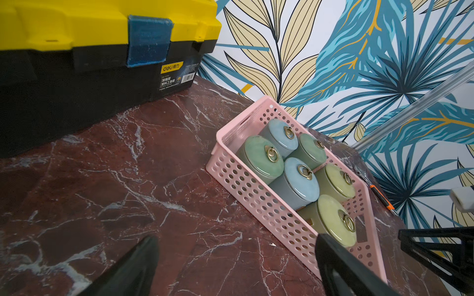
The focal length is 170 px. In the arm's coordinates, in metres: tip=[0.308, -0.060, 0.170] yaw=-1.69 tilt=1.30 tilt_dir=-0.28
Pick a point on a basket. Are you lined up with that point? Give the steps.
Basket: at (256, 202)
Spot straight below the gripper: (166, 282)
Offset right in the picture ≈ 0.107 m
Offset up in the picture ≈ 0.104 m
Picture right, in the arm's axes = (cos(yaw), sin(yaw)) = (cos(-1.69), sin(-1.69)) = (-0.119, -0.993)
Picture up, in the arm's axes = (-sin(yaw), cos(yaw)) = (0.993, -0.119)
Move = offset right × picture right + offset up × picture up = 0.107 × (-0.119, -0.993) + 0.104 × (0.993, -0.119) = (0.091, -0.119) m
New position = tip + move = (0.308, -0.060) + (0.091, -0.119) = (0.399, -0.179) m
Length of the move = √(0.091² + (-0.119)²) = 0.150 m
Lined up (within 0.02 m)? 0.150 ≥ 0.02, so no
